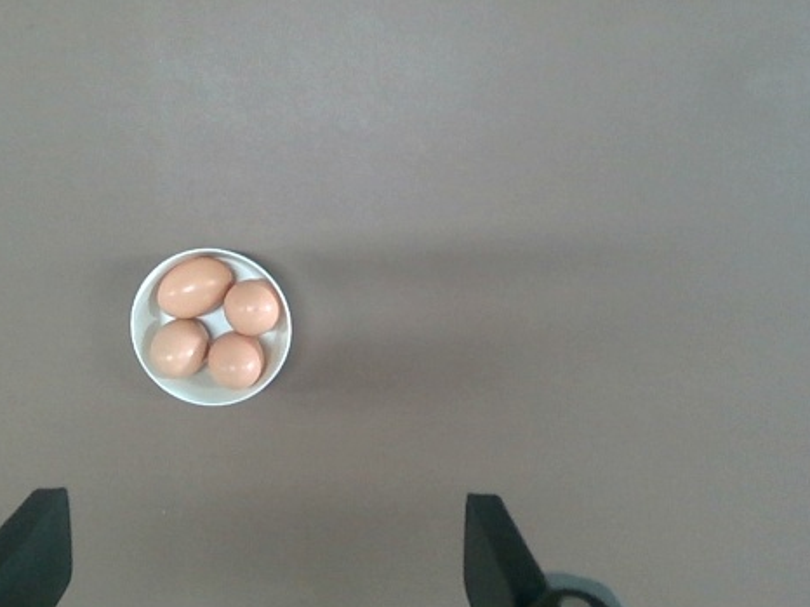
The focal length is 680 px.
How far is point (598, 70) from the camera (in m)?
0.508
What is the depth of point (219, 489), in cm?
56.1
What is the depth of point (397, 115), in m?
0.516
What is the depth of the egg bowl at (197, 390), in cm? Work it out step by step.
Physical size: about 12.2 cm
Edges: (131, 326), (291, 326)
Size in the image = 291 - 131 = 160 px
Distance = focal length * physical size / size in the image = 680 * 12.2 / 160 = 51.9 cm
